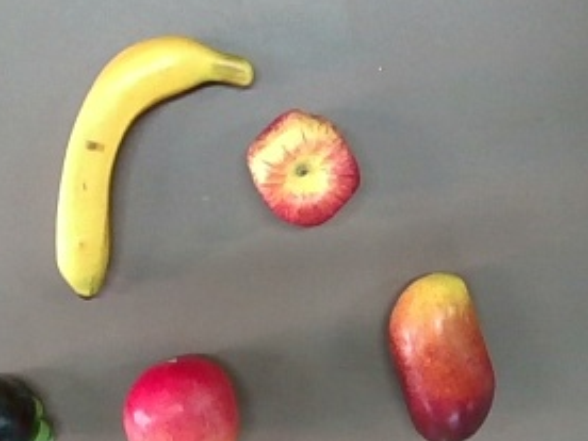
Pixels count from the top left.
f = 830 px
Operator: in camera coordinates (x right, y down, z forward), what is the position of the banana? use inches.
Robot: (-3.2, -4.7, 20.2)
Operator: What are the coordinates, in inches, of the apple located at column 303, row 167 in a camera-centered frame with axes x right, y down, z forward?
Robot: (0.2, -2.2, 19.7)
